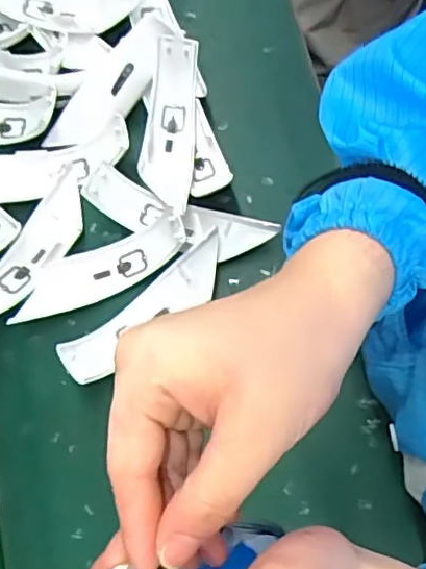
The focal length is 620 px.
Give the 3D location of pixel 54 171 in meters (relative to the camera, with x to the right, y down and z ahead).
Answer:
(-0.156, -0.109, 0.644)

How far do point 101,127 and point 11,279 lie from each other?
6.96 inches

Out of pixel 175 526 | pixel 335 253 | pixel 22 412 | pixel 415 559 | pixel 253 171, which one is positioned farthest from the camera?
pixel 253 171

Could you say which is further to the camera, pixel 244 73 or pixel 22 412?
pixel 244 73

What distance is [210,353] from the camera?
20.2 centimetres

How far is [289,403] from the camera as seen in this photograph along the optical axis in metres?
0.206

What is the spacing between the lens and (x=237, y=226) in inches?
23.83

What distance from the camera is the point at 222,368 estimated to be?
201mm

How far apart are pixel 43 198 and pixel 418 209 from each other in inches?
18.51

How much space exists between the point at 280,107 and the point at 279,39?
0.285 feet

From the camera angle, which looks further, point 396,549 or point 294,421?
point 396,549

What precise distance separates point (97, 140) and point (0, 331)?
0.213 m

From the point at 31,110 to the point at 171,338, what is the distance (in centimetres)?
52.9

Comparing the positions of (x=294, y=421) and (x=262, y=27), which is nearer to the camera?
(x=294, y=421)

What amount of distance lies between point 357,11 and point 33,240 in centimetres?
57.8

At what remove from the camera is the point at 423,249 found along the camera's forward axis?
246 millimetres

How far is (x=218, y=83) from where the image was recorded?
0.670 metres

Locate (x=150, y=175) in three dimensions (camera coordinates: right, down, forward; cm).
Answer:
(-6.0, -10.4, 62.6)

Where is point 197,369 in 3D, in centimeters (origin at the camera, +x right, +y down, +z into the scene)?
(-0.5, 2.8, 20.0)

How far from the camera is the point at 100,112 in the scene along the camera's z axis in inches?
25.85

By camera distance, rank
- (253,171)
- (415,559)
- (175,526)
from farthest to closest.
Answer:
1. (253,171)
2. (415,559)
3. (175,526)

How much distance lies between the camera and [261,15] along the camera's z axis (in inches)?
28.10

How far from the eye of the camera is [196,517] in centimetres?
19.7
